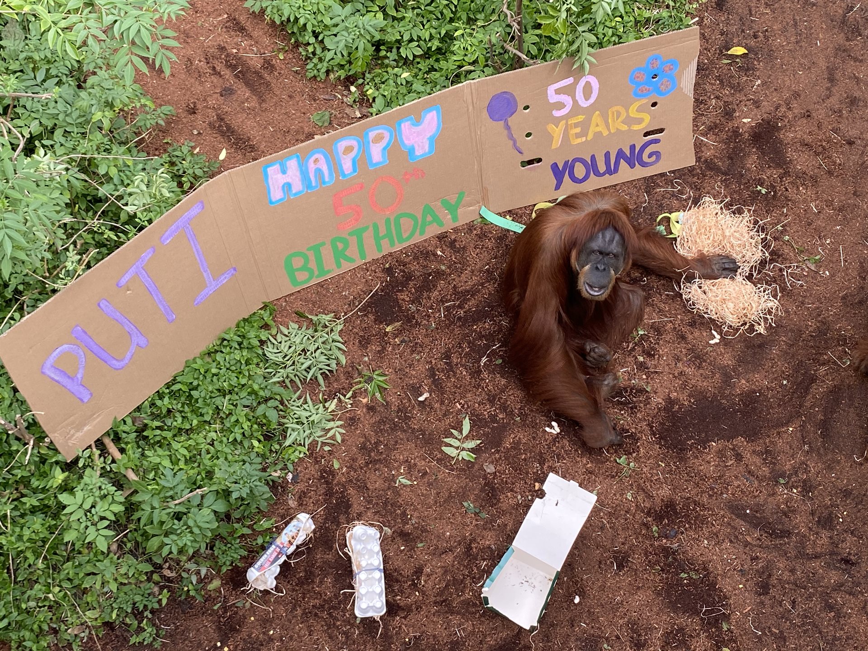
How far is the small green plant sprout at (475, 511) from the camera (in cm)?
316.0
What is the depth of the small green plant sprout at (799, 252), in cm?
394.3
